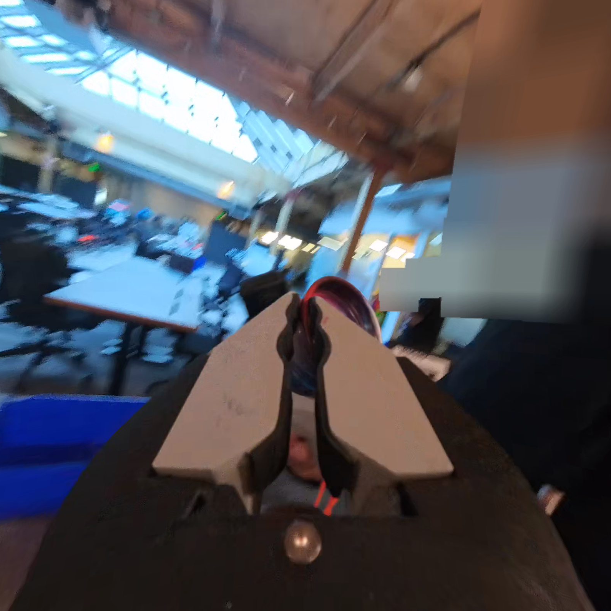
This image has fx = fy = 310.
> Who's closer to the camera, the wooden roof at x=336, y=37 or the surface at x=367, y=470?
the surface at x=367, y=470
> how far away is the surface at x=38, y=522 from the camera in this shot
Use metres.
roughly 0.47 m
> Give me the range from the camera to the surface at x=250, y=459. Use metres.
roughly 0.07 m
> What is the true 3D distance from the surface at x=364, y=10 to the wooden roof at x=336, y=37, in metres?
roughly 0.48 m
